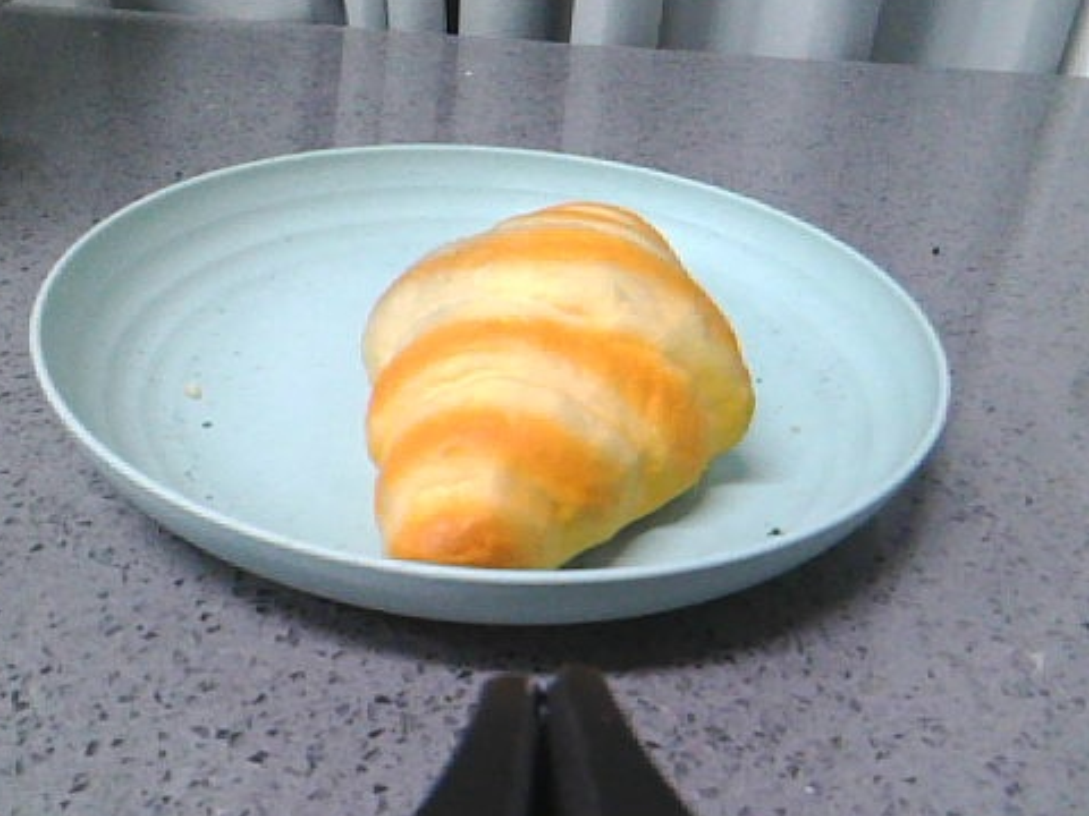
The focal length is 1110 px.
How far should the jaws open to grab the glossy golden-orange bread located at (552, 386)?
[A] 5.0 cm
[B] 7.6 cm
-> [B]
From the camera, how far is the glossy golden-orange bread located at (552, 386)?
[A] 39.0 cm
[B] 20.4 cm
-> [B]
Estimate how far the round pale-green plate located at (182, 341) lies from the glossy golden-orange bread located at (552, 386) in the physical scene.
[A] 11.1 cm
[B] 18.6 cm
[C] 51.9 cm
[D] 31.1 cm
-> [A]
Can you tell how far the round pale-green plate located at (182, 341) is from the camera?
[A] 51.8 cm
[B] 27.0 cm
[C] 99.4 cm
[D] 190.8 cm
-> [B]
